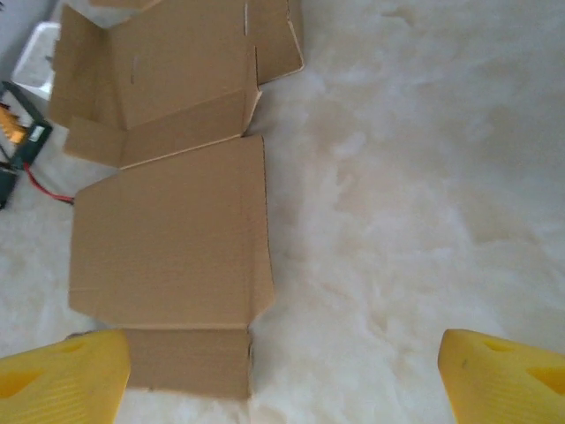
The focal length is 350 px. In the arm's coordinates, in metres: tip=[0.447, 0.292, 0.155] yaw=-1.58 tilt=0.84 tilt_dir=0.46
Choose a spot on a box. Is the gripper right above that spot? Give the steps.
Box: at (155, 103)
Spot straight below the gripper: (386, 327)
Error right in the image ≈ -0.209 m
Error up in the image ≈ 0.216 m
Image right, in the arm's axes = (cos(yaw), sin(yaw)) = (cos(-1.58), sin(-1.58)) = (-0.009, -1.000)
Image up, in the arm's axes = (-sin(yaw), cos(yaw)) = (1.000, -0.009)
Move = error right × image right + error up × image up = -0.209 × (-0.009, -1.000) + 0.216 × (1.000, -0.009) = (0.218, 0.207) m
Target = tip + move = (0.447, 0.292) + (0.218, 0.207) = (0.665, 0.499) m
Length of the move = √(0.218² + 0.207²) = 0.301 m
Lined up (within 0.02 m)? 0.301 ≥ 0.02, so no
